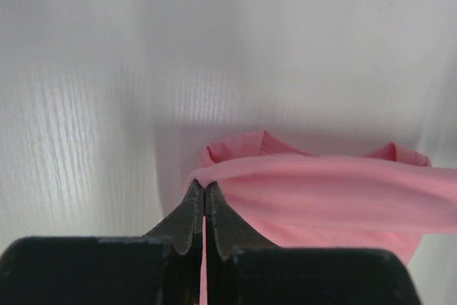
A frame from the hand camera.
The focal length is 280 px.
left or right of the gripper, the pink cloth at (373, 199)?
Right

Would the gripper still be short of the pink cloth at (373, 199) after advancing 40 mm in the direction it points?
No

